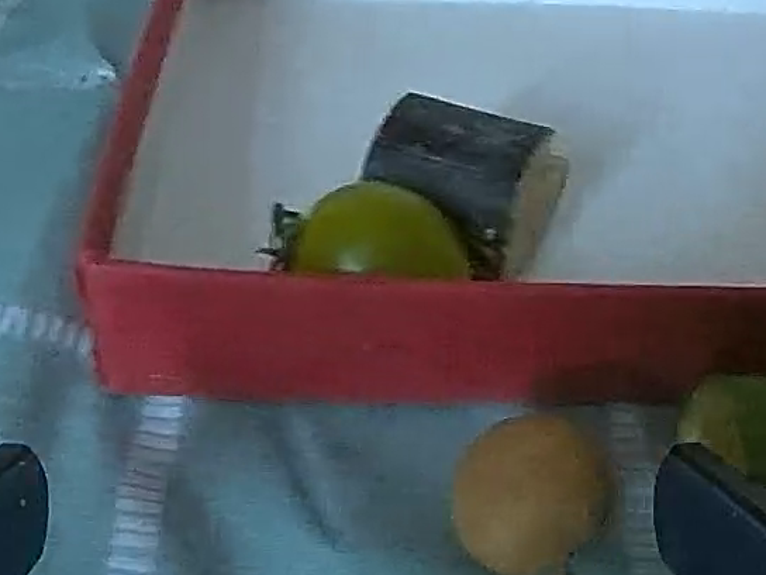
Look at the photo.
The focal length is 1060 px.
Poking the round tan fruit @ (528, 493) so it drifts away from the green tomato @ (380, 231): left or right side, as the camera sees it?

Left.

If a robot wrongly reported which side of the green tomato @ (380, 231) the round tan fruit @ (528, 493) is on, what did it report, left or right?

Left.

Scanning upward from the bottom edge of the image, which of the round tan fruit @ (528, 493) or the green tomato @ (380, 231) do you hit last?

The green tomato.

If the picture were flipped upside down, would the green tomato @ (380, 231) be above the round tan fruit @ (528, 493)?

No.

